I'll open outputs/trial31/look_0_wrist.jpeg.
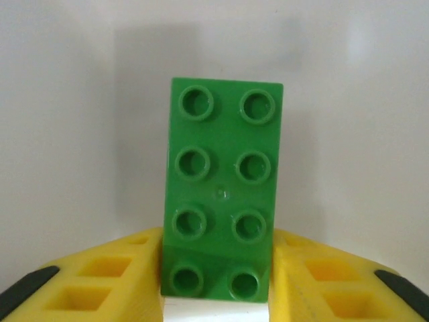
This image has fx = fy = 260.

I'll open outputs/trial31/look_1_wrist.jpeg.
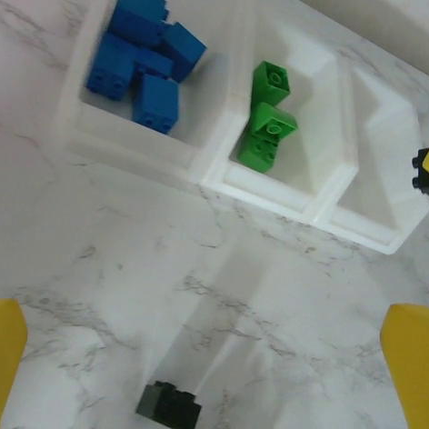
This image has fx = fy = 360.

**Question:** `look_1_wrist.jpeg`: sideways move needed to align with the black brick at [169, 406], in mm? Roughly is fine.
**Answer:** Measured left/right from the fingertips, the black brick at [169, 406] sits 21 millimetres to the left.

